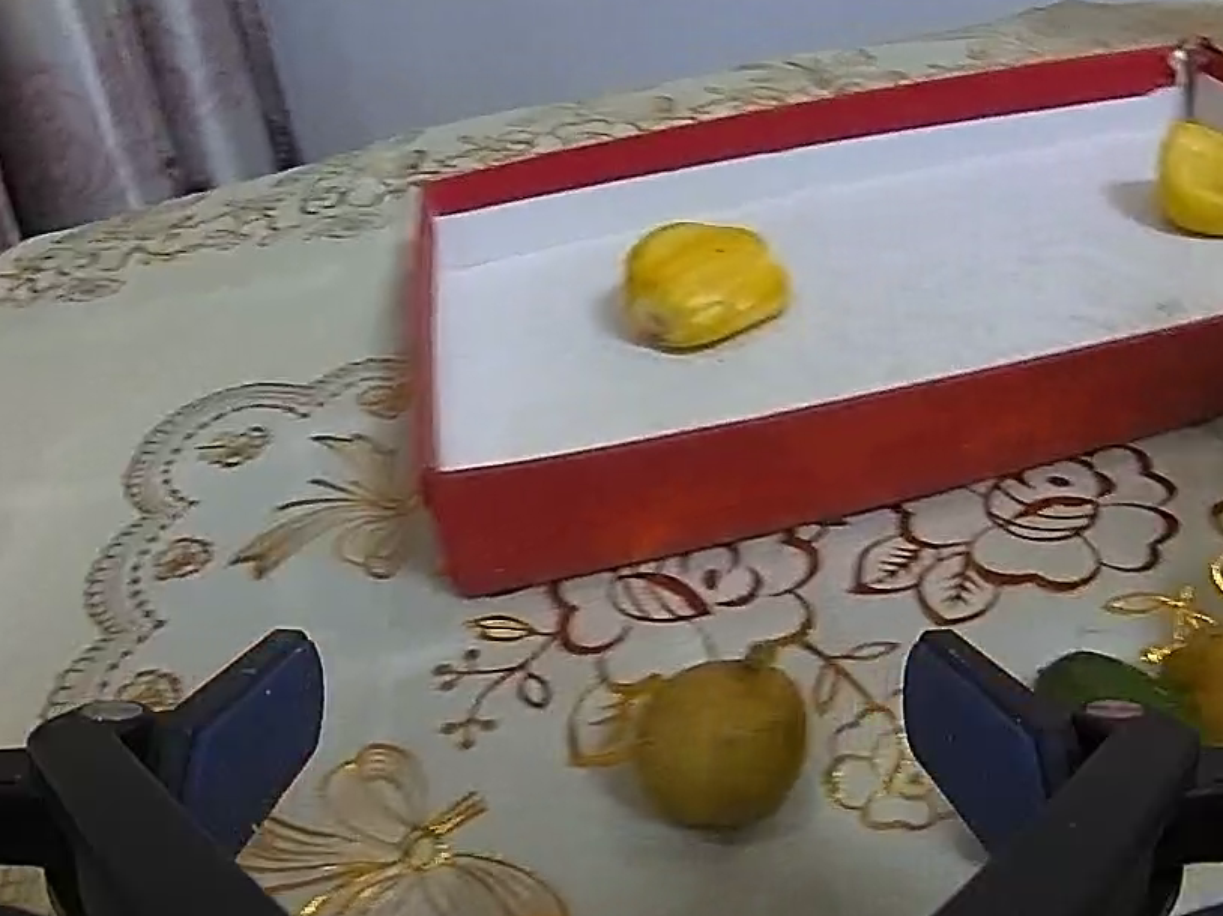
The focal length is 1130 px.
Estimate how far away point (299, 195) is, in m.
0.50
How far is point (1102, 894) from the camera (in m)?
0.07
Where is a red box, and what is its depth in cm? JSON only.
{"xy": [520, 521], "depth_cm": 23.6}
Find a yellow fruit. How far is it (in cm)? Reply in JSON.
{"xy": [703, 284], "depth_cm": 31.3}
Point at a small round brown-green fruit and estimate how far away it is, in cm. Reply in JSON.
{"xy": [720, 732], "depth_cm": 17.8}
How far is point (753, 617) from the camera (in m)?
0.23
